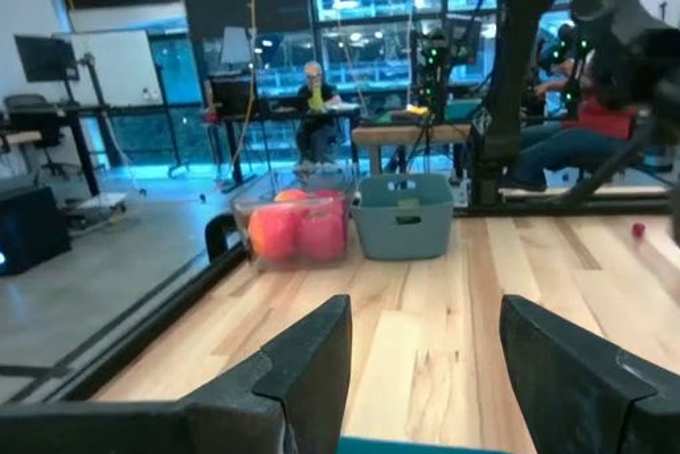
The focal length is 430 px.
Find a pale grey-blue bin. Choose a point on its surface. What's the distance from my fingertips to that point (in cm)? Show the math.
Where the fingertips would meet: at (426, 317), depth: about 11.0 cm
Pale grey-blue bin: at (392, 240), depth: about 57.7 cm
Ahead = object depth - fingertip depth = 57.7 - 11.0 = 46.7 cm
Right of the fingertips: about -0.3 cm
Down from the fingertips: about -2.2 cm
Total distance = sqrt(ahead^2 + right^2 + down^2) = sqrt(46.7^2 + (-0.3)^2 + (-2.2)^2) = 46.8 cm
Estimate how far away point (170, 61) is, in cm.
454.8
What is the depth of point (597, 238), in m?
0.63
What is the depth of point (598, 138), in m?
2.01
